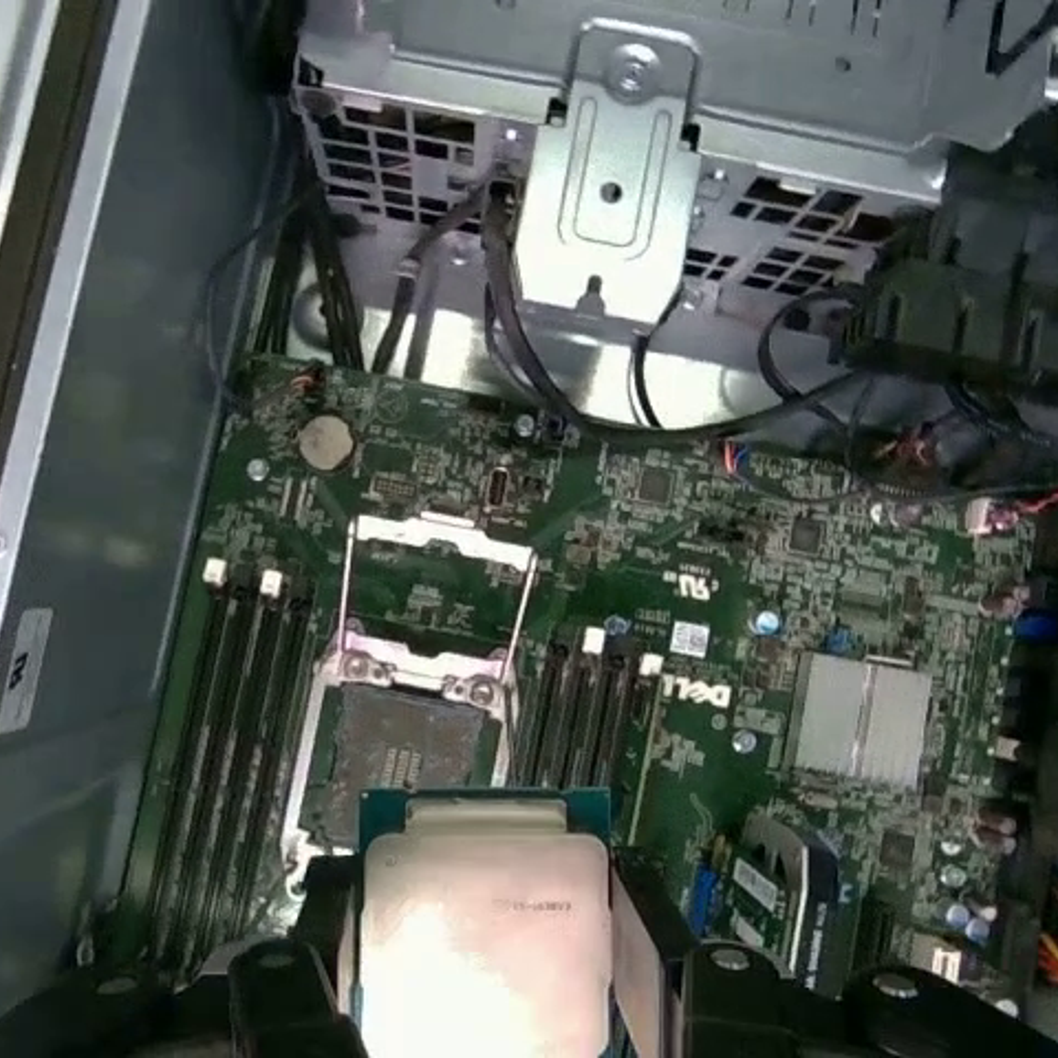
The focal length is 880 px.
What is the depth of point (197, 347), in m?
0.290
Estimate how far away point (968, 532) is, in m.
0.323
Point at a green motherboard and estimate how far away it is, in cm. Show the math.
Pixel: (774, 673)
Edges: (170, 667), (998, 700)
Span in pixels = √((998 - 170)² + (700 - 667)²) = 829 px
Physical span ≈ 30.4 cm
Distance = focal length × physical span / span in pixels = 880 × 30.4 / 829 = 32.3 cm
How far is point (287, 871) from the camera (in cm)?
31.4
